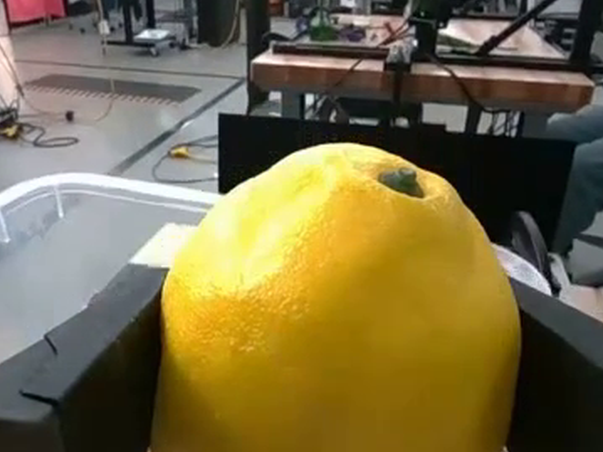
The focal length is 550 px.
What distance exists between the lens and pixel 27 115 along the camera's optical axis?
134.13 inches

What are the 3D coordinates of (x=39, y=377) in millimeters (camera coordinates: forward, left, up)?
(63, 31, -18)

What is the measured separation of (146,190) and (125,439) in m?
0.215

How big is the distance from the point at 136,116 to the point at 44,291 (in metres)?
3.370

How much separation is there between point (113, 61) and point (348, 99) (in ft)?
12.973

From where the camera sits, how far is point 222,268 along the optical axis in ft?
0.266

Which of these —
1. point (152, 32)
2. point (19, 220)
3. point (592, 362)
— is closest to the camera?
point (592, 362)

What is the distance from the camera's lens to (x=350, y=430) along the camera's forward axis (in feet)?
0.240

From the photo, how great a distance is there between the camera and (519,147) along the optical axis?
1206mm

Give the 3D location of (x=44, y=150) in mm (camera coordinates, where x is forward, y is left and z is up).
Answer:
(2891, 1410, 415)

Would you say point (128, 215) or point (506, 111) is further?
point (506, 111)

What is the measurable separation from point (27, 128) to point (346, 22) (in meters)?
2.319

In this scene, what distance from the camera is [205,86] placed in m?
4.044

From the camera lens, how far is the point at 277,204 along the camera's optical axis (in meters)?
0.084

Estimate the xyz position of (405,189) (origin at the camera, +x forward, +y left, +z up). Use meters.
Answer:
(0.086, -0.016, 0.006)

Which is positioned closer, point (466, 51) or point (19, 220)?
point (19, 220)

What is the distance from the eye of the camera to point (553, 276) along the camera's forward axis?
0.431m

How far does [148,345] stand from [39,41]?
6.117 metres

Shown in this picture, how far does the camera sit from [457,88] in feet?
3.979

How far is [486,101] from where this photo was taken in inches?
48.00

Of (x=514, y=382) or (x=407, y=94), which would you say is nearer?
(x=514, y=382)

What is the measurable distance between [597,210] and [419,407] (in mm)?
1732

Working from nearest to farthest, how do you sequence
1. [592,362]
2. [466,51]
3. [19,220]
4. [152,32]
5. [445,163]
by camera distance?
[592,362]
[19,220]
[445,163]
[466,51]
[152,32]
